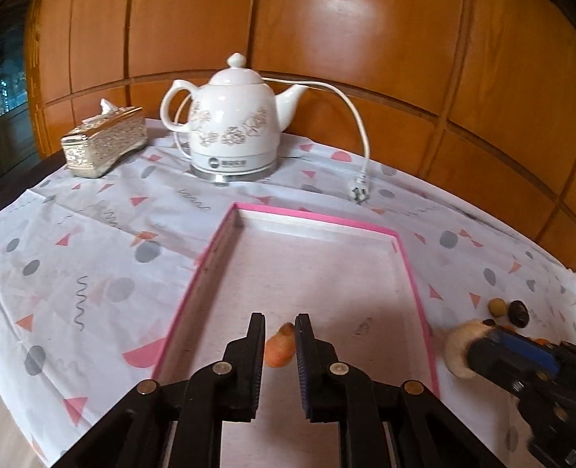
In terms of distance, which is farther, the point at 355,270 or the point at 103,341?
the point at 355,270

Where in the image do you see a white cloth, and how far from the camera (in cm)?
[80, 257], 20.6 cm

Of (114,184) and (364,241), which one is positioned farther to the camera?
(114,184)

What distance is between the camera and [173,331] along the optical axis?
5.52 inches

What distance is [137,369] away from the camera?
0.442 feet

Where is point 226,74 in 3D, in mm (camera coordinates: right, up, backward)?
(-85, 234, -296)

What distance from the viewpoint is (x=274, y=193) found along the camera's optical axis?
0.321 metres

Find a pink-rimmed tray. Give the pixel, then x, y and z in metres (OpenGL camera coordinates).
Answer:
(347, 276), at (0.058, -0.041, -0.234)

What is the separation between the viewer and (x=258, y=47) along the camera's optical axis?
1.235 feet

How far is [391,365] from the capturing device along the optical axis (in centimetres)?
16.4

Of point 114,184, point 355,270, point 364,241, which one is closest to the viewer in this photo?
point 355,270

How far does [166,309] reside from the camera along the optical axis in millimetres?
181

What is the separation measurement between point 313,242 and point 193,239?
0.128 m

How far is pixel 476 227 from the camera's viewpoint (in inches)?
14.76

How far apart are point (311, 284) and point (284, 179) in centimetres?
20.5

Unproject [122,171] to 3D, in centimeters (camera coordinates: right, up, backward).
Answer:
(-29.8, 12.1, -36.4)

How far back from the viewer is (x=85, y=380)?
113 mm

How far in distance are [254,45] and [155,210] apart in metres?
0.369

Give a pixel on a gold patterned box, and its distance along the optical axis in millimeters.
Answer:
(106, 141), 343 millimeters

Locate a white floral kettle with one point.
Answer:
[232,130]

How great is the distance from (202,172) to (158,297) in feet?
0.744
